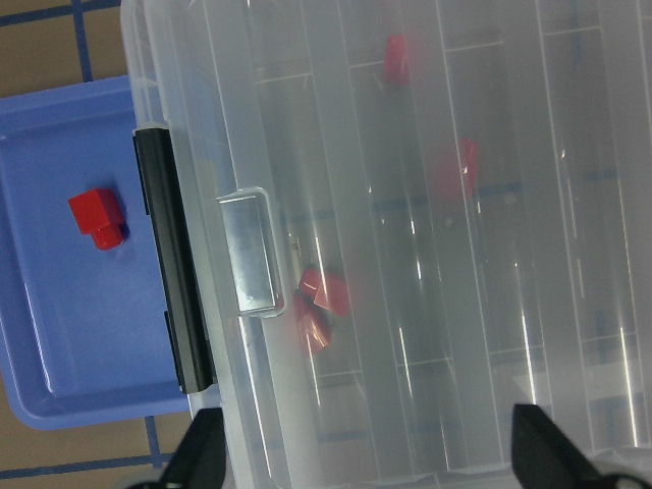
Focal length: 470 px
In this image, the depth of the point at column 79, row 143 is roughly 18.9 inches.
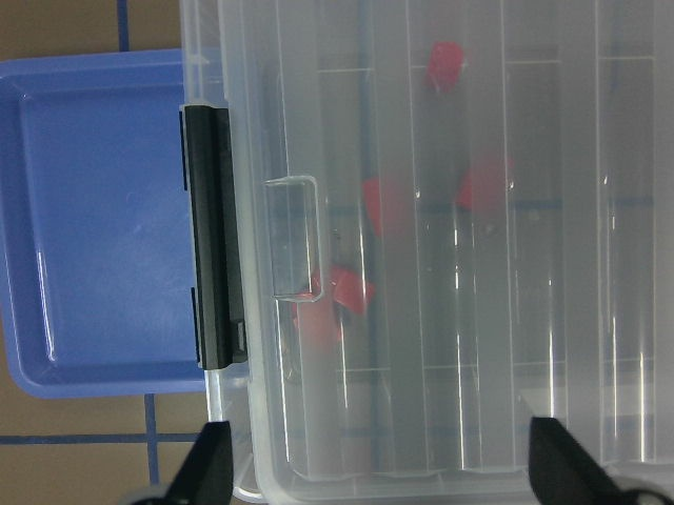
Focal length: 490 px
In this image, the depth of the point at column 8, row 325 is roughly 19.1 inches.
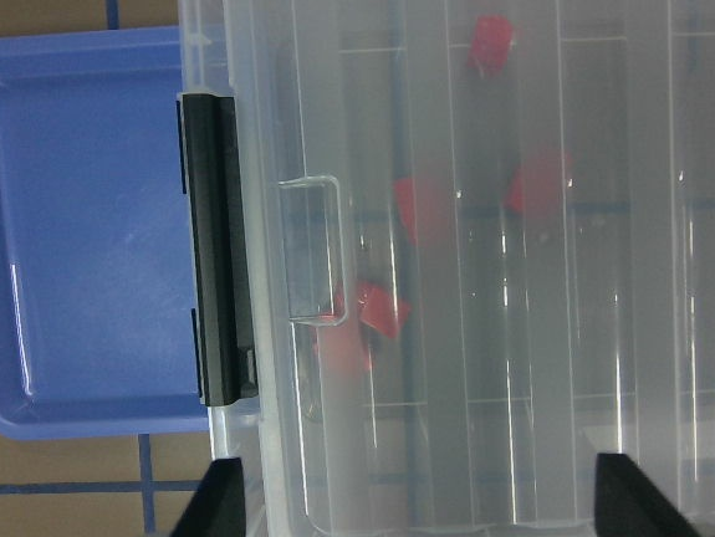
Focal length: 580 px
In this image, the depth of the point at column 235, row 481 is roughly 5.5 inches.
